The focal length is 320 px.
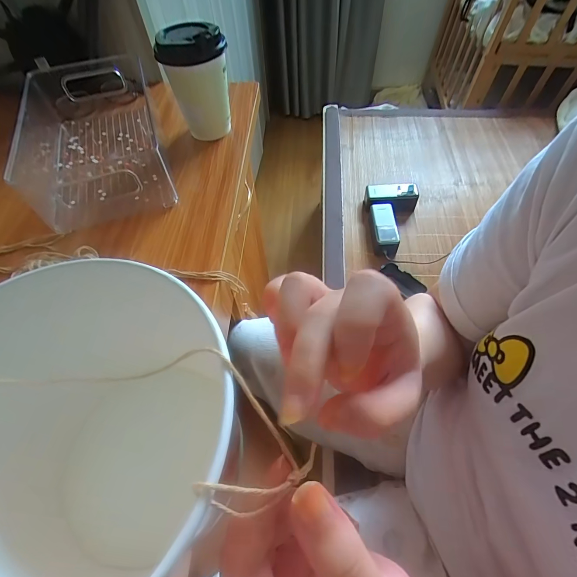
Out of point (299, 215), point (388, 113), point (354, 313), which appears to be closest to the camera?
point (354, 313)

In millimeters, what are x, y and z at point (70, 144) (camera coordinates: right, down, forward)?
(-316, -209, 468)

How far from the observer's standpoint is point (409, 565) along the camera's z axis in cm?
34.6

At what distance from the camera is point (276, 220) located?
1.618m

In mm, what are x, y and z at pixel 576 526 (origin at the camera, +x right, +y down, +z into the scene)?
(186, 154, 208)

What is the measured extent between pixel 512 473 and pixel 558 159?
0.240 m

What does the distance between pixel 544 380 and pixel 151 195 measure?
17.01 inches

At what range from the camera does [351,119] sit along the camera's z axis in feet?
3.390

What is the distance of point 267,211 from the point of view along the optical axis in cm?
163.4

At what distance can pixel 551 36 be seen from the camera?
2.997 feet

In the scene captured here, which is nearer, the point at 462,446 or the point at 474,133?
the point at 462,446

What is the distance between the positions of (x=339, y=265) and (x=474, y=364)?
2.875 ft

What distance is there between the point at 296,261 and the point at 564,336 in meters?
1.135

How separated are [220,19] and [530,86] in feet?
3.183

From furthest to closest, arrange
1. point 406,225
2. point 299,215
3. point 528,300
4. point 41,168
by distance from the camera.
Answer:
point 299,215 → point 406,225 → point 41,168 → point 528,300

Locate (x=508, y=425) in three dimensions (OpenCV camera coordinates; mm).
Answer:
(178, 111, 261)

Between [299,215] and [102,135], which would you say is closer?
[102,135]

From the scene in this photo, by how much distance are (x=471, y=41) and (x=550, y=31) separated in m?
0.208

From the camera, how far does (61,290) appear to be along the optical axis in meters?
0.183

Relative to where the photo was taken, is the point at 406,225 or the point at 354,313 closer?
the point at 354,313

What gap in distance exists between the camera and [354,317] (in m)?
0.134

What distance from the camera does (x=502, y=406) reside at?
10.47 inches

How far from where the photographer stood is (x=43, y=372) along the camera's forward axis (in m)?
0.190
